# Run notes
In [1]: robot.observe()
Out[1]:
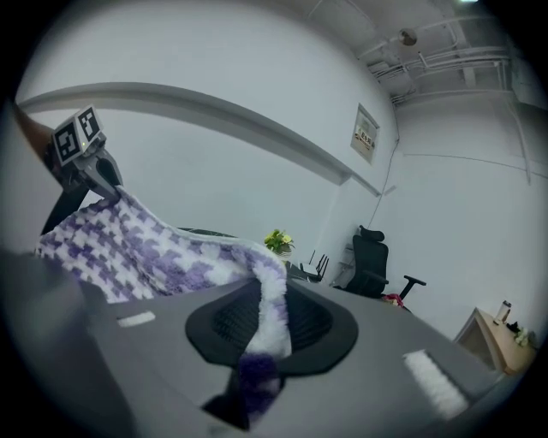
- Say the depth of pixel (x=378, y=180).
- Close to 1.29 m.
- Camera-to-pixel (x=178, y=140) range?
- It's about 0.66 m away.
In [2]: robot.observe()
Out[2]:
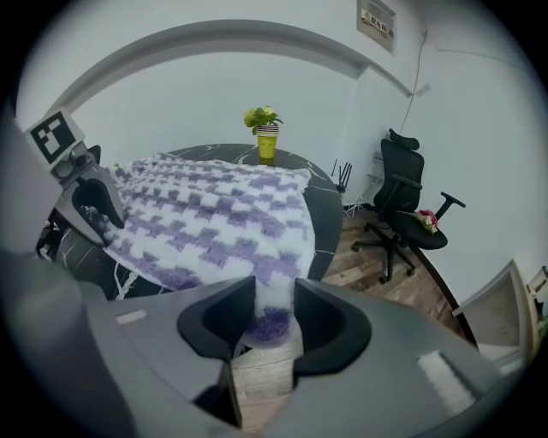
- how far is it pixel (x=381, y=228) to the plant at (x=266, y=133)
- It comes to 1.38 m.
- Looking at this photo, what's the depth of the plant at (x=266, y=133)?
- 0.35 m or so.
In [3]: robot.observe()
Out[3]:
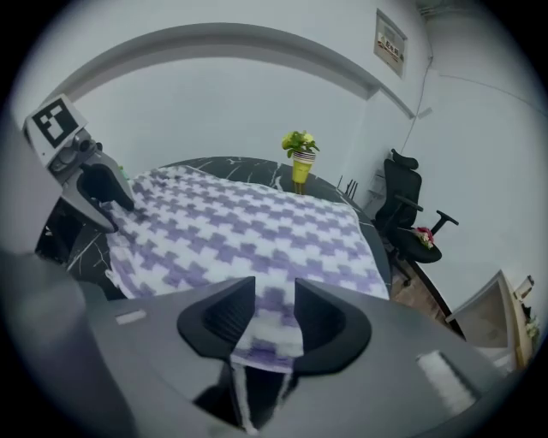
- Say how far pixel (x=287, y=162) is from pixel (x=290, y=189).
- Estimated: 0.68 m.
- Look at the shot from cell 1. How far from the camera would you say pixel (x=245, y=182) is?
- Depth: 0.91 m.
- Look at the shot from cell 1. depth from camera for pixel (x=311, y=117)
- It's about 0.80 m away.
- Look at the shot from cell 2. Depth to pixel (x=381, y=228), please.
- Approximately 1.10 m.
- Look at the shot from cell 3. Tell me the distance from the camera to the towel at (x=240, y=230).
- Depth: 0.21 m.
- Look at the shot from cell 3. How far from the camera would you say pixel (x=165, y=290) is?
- Maybe 0.11 m.
